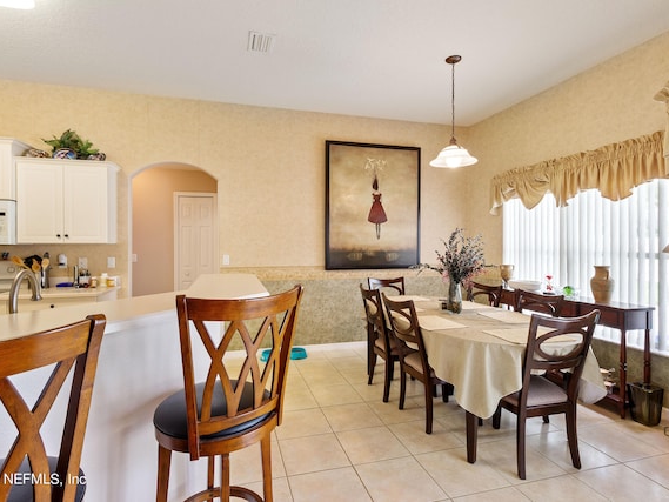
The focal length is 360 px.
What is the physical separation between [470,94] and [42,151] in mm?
4630

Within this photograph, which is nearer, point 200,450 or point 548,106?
point 200,450

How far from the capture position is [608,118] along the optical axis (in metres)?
3.25

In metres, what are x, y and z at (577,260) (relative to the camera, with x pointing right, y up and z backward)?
(2.46, -0.10, -3.62)

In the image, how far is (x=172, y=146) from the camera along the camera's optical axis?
4.12 meters

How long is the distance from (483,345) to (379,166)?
3.14 m

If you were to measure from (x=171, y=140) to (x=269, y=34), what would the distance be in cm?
190

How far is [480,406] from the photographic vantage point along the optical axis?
2.07 meters

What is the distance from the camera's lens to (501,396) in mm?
2075

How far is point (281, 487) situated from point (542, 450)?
1.69 meters

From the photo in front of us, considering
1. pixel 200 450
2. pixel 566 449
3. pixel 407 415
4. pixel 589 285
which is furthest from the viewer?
pixel 589 285

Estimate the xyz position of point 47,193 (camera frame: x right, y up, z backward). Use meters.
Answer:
(-2.87, 0.58, -3.56)

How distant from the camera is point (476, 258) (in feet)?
9.51

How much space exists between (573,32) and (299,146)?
2908 millimetres

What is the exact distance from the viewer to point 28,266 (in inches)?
142

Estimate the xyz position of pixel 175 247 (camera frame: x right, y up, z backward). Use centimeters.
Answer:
(-277, 6, -622)

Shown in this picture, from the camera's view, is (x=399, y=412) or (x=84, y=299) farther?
(x=84, y=299)

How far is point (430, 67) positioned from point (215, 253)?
15.1 feet

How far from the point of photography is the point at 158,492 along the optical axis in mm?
1279

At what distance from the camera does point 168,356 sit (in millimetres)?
1550

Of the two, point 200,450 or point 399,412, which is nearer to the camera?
point 200,450

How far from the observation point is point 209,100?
4188 mm

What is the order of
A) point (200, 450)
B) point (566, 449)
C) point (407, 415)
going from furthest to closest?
1. point (407, 415)
2. point (566, 449)
3. point (200, 450)
